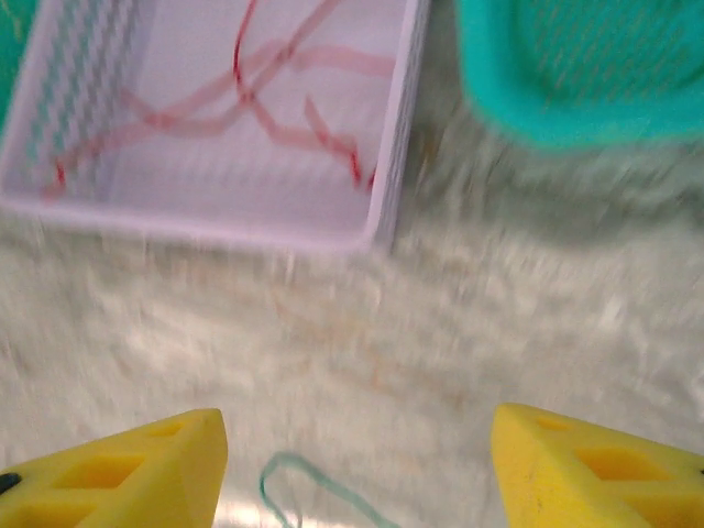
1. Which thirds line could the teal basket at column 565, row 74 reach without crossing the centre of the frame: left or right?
Right.
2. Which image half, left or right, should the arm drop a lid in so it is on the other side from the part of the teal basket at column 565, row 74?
Left.
